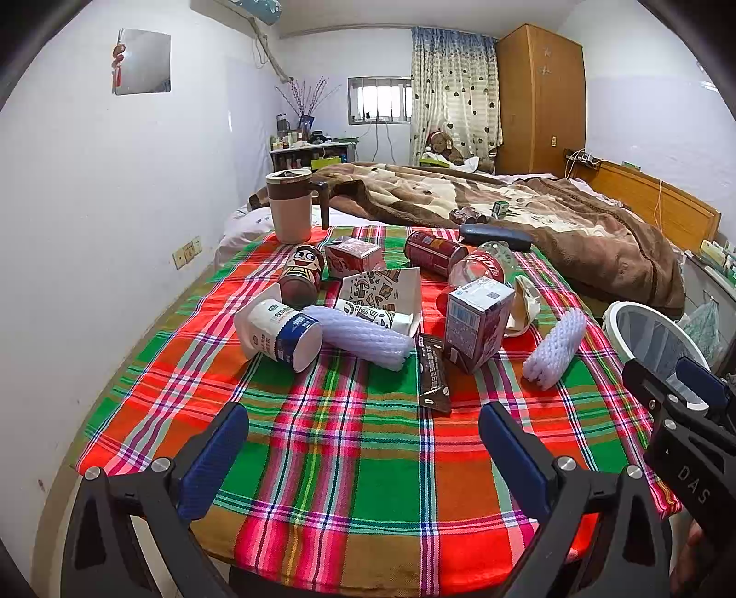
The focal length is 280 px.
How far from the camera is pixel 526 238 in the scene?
465 millimetres

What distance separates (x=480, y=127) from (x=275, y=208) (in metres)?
2.658

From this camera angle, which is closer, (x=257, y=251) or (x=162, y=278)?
(x=257, y=251)

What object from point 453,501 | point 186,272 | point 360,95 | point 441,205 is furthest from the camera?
point 360,95

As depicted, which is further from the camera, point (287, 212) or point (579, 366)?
point (287, 212)

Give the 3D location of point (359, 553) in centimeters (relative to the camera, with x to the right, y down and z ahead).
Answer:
(-0.3, 13.2, 12.3)

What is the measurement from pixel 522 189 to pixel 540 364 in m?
1.677

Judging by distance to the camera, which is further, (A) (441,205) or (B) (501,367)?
(A) (441,205)

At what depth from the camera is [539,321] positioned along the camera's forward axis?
29.3 centimetres

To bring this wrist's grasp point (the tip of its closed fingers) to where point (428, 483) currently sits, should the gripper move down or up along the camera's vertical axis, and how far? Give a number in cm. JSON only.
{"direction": "down", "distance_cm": 6.9}

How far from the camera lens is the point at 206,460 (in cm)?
7.0

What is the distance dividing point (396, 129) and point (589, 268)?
2409mm

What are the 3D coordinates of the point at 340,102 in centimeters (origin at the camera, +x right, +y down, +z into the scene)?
(-23.9, -213.9, 212.6)

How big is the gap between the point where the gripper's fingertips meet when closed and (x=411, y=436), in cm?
8.0

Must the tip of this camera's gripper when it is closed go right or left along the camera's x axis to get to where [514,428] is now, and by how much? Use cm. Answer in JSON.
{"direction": "right", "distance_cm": 5.1}

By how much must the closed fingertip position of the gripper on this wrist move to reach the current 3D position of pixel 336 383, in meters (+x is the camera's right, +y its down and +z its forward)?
(-0.023, 0.017, 0.106)

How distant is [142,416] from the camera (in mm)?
193

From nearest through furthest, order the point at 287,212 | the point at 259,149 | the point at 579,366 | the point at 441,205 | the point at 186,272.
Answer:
the point at 579,366 < the point at 287,212 < the point at 441,205 < the point at 186,272 < the point at 259,149

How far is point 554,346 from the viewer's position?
21.4cm

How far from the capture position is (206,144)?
1.245 metres

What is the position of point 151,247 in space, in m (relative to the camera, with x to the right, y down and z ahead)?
(-0.999, -0.354, 1.014)

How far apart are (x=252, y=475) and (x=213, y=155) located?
6.086 feet

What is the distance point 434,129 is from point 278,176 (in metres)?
2.471

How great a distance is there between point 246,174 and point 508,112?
232.8 centimetres

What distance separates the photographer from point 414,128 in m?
2.189

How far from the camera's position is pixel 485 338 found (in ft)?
0.712

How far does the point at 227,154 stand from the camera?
149.0 cm
